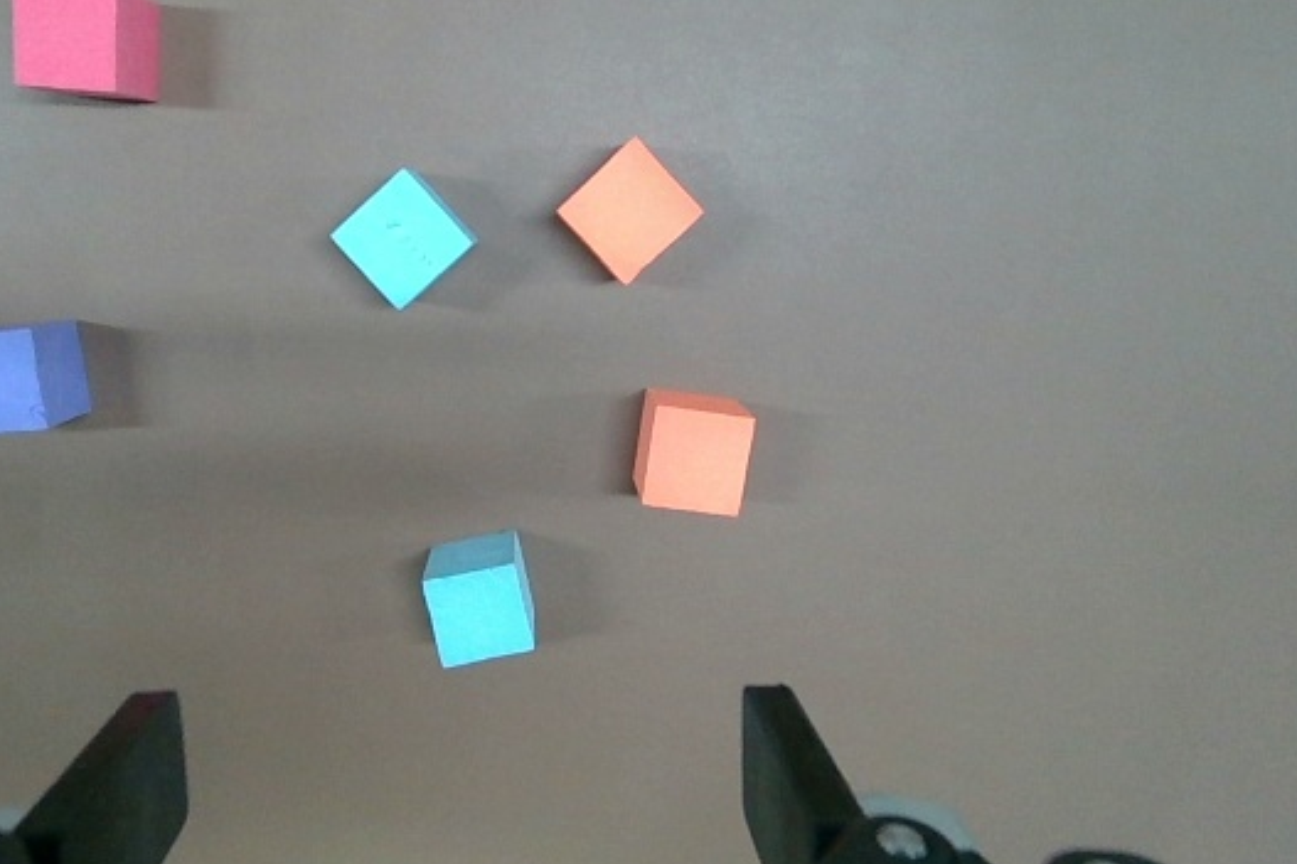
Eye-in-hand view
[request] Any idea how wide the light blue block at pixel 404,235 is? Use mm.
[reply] 60 millimeters
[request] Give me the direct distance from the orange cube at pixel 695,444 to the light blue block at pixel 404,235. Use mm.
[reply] 209 millimeters
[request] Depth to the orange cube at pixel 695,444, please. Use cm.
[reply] 56.5 centimeters
